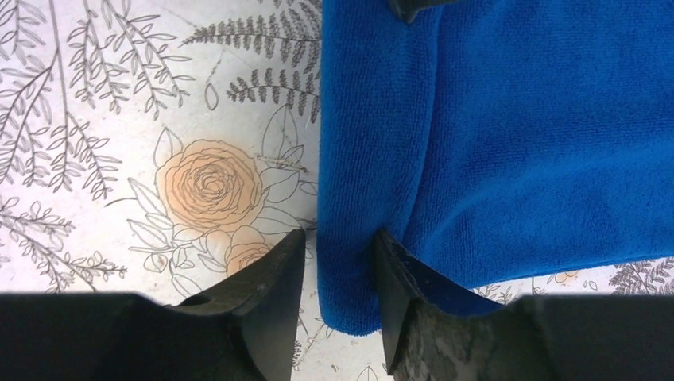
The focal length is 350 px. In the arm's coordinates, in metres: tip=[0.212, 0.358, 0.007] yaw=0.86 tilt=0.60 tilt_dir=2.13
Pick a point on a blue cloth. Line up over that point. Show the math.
Blue cloth: at (497, 103)
Spot straight below the gripper: (338, 234)
Error right in the image ≈ 0.064 m
Error up in the image ≈ 0.055 m
Image right, in the arm's axes = (cos(yaw), sin(yaw)) = (cos(0.86), sin(0.86)) = (0.652, 0.758)
Image up, in the arm's axes = (-sin(yaw), cos(yaw)) = (-0.758, 0.652)
Move = error right × image right + error up × image up = 0.064 × (0.652, 0.758) + 0.055 × (-0.758, 0.652) = (0.000, 0.084) m
New position = tip + move = (0.212, 0.358) + (0.000, 0.084) = (0.212, 0.442) m
Length of the move = √(0.000² + 0.084²) = 0.084 m
Lined up before moving (within 0.02 m)? 0.084 ≥ 0.02, so no
